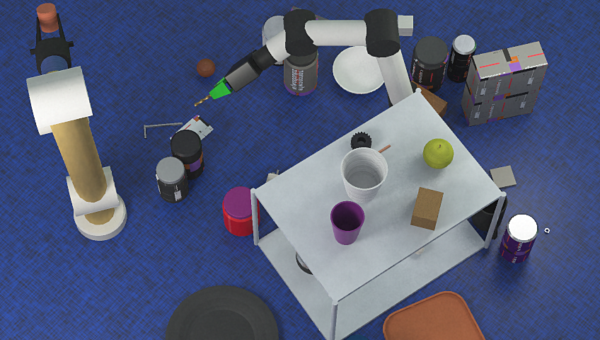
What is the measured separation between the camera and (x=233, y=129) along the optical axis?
3021mm

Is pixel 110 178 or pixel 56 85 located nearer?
pixel 56 85

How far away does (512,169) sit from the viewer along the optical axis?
2981 millimetres

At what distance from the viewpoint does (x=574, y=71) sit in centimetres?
309.1

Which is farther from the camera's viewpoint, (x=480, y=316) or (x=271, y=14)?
(x=271, y=14)

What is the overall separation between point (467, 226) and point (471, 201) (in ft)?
0.871

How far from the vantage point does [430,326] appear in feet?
9.243

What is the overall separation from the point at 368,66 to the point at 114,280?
76.3 cm

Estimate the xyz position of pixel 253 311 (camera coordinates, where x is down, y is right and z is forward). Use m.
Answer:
(0.297, -0.097, 2.822)

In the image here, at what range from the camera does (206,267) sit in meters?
2.876

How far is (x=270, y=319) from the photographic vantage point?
2809 millimetres

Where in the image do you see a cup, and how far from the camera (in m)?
(363, 173), 2.672 m

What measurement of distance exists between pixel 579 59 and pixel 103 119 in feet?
3.609

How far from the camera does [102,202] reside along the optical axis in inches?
109.18

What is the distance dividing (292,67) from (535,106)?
566 mm

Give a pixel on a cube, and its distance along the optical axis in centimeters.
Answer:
(405, 25), 310.3 centimeters

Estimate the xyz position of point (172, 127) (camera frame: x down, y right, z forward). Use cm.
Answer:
(-9.5, -28.7, 302.3)

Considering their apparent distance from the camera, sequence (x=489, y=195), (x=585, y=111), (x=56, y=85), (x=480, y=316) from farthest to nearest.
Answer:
(x=585, y=111)
(x=480, y=316)
(x=489, y=195)
(x=56, y=85)

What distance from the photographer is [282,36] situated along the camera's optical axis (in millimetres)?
2724
